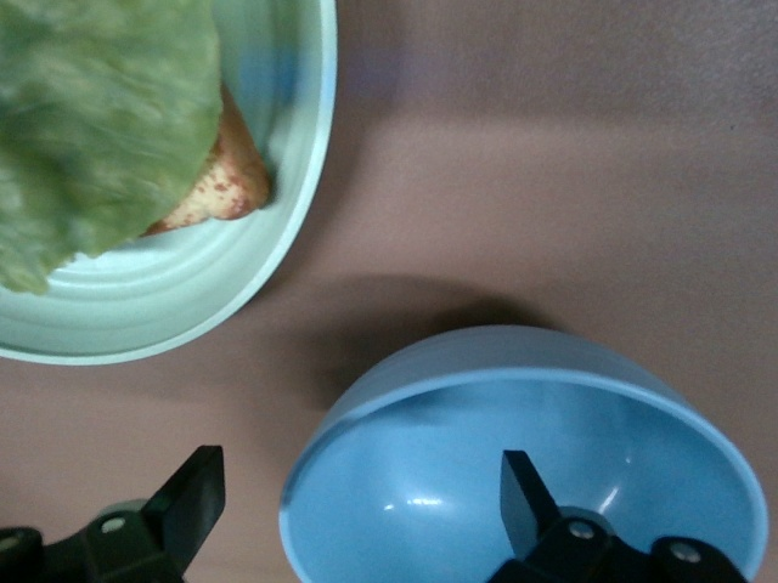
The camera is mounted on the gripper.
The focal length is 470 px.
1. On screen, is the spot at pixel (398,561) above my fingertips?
no
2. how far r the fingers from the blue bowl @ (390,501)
about 2.4cm
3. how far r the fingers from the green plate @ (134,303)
about 9.9cm
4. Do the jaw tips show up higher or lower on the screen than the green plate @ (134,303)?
lower
